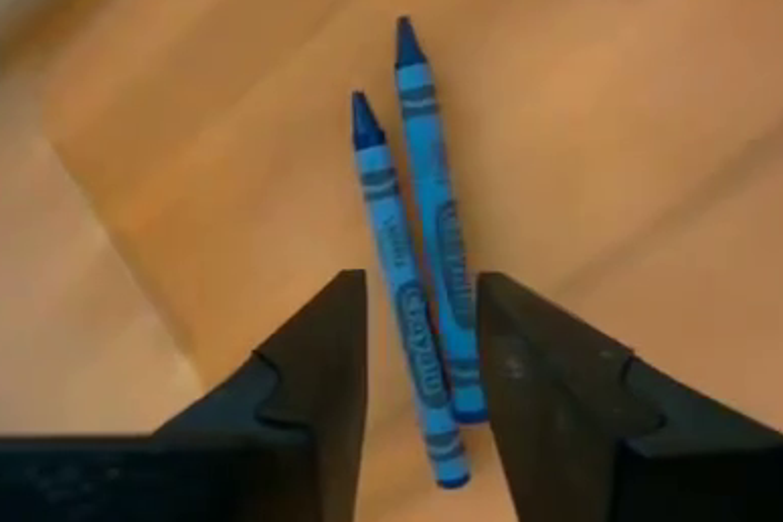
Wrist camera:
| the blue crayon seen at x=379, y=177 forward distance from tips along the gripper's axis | 0.043 meters |
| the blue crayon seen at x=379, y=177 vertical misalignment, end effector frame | 0.007 meters up |
